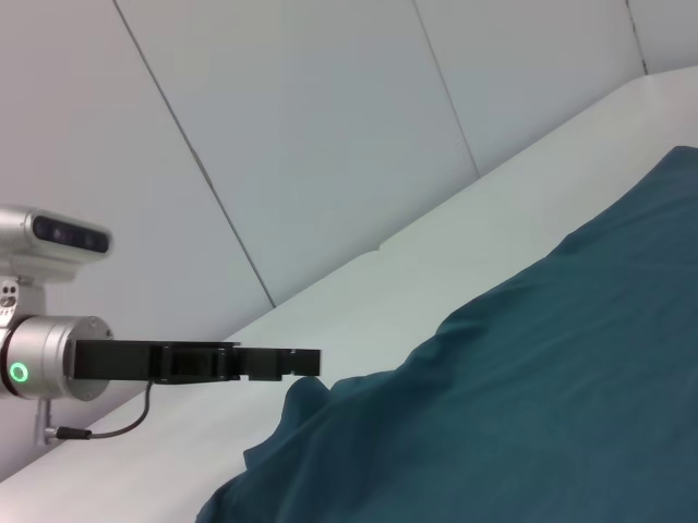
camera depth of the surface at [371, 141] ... 940 millimeters
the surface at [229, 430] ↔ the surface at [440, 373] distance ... 219 millimeters
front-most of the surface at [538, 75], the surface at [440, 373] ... the surface at [440, 373]
